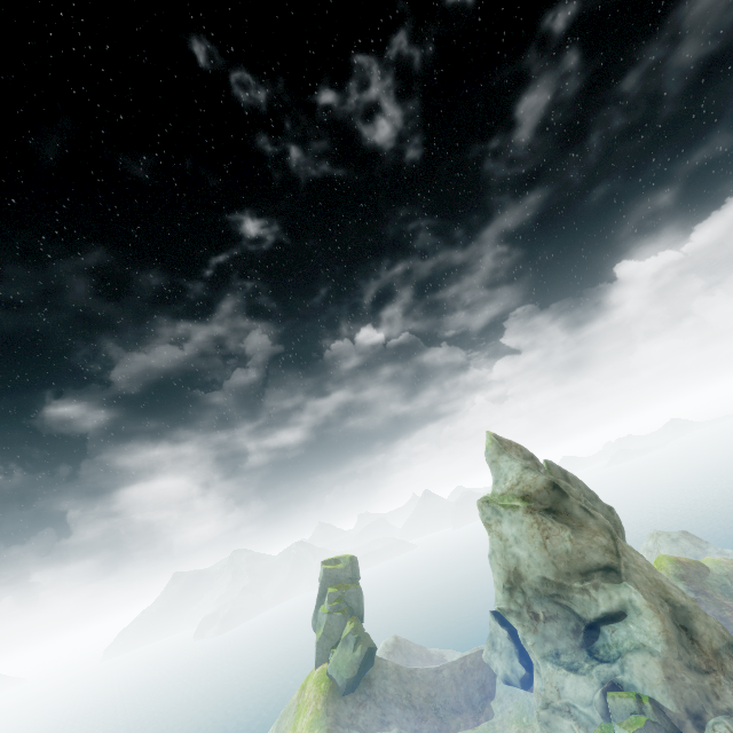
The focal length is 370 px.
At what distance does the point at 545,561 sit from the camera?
35.1m

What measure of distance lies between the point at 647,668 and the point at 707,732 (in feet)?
12.7

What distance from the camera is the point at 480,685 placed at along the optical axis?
50.8m

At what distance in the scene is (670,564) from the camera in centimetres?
5181

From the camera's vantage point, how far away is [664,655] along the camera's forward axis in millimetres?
27922

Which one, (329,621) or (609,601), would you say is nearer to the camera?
(609,601)

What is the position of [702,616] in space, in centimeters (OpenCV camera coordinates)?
(2753, 2050, 3002)

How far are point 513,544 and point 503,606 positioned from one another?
5.97 meters

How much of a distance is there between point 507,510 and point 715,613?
31.9 meters

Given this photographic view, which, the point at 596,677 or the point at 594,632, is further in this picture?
the point at 594,632

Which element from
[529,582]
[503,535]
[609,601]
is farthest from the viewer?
[503,535]

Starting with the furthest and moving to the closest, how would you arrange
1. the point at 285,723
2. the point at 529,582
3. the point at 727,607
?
the point at 285,723 > the point at 727,607 > the point at 529,582

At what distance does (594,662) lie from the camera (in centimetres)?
3086

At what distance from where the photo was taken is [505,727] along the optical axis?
144 ft

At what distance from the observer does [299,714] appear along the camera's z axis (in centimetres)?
5297

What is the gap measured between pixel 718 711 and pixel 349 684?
43483 mm

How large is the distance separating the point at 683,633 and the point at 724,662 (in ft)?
8.49

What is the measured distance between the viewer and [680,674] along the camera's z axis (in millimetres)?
26922

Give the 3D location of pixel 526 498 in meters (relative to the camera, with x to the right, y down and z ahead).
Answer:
(16.91, 14.00, 38.78)

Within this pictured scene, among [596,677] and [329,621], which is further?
[329,621]

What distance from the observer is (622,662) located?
2888 centimetres

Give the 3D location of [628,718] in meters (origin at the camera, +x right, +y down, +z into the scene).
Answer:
(18.43, 24.80, 25.81)

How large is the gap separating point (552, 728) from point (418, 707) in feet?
94.1
